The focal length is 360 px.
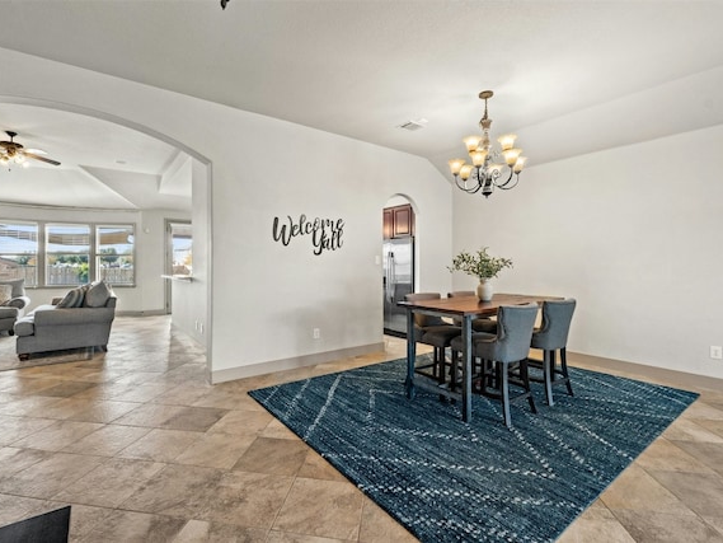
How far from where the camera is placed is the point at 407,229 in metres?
5.89

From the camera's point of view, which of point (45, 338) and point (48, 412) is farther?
point (45, 338)

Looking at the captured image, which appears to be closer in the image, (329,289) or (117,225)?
(329,289)

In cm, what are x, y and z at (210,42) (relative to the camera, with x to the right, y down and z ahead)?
(-109, -164, 256)

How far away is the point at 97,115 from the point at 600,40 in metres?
3.91

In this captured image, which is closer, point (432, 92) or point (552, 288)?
point (432, 92)

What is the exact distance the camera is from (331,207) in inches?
175

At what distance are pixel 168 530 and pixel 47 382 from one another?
2.97m

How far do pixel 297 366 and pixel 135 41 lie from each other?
332 centimetres

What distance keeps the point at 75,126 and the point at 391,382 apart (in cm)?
476

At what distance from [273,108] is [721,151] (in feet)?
14.4

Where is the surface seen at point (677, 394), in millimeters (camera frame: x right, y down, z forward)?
(2917, 1139, 3491)

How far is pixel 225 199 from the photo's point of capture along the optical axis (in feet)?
11.9

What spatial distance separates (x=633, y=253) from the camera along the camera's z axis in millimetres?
4181

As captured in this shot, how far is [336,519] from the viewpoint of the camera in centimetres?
173

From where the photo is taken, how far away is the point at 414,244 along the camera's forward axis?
5.64 meters

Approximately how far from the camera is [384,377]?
389 cm

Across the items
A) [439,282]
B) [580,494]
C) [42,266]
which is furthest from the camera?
[42,266]

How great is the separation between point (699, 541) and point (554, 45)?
2970mm

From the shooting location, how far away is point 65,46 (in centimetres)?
255

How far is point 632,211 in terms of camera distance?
13.7 ft

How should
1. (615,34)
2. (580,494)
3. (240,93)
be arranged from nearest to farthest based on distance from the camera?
(580,494)
(615,34)
(240,93)

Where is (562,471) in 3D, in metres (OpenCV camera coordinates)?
(1.17, 1.17, 2.18)
